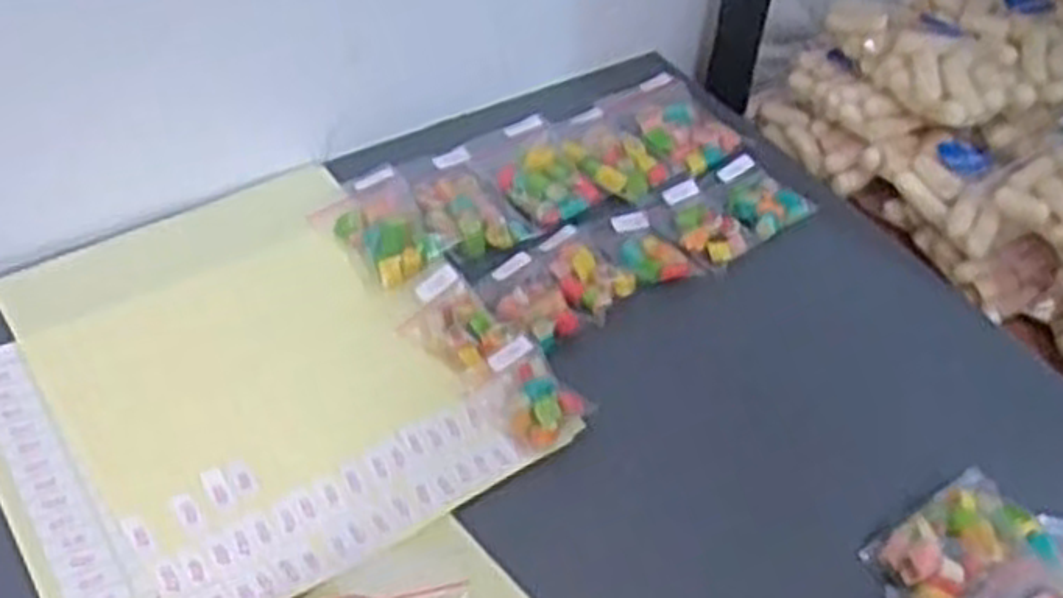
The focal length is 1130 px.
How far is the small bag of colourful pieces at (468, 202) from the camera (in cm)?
54.4
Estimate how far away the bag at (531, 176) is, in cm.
55.7
